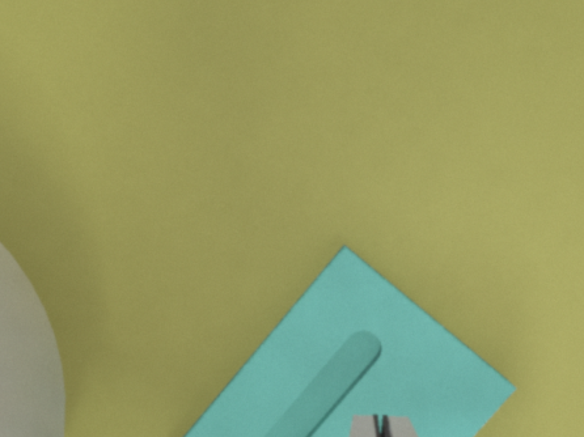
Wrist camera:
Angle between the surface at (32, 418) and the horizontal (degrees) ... 79 degrees
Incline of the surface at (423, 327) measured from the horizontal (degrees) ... 0 degrees
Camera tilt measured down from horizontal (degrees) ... 85 degrees
